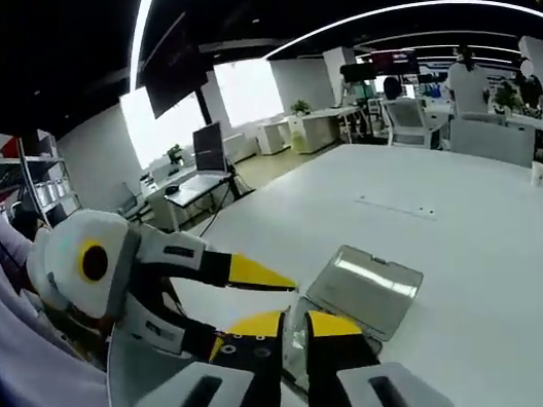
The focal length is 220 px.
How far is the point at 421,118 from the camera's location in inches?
61.74

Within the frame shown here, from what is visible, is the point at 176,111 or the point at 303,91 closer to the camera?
the point at 176,111

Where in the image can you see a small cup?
(538, 172)

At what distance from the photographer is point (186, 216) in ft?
8.837

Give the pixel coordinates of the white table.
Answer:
(476, 243)

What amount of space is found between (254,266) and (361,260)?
261 millimetres

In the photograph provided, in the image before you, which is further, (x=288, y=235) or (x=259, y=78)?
(x=259, y=78)

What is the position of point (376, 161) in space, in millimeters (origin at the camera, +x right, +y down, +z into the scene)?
(478, -197, 900)

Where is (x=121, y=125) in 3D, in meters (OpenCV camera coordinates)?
(-3.069, -1.618, 3.455)

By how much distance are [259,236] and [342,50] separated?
6214mm

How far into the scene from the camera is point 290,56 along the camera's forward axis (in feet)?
16.479

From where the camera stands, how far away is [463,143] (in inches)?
28.33

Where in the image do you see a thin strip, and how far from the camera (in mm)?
[394,209], 544 mm

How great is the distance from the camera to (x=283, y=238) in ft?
1.929

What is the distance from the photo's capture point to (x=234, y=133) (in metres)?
4.879

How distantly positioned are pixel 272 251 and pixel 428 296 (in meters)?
0.385

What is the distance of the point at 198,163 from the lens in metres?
1.163

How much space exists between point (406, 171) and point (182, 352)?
0.889 m

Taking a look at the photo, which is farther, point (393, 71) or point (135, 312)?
point (393, 71)

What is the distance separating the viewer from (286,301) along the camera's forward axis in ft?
1.275
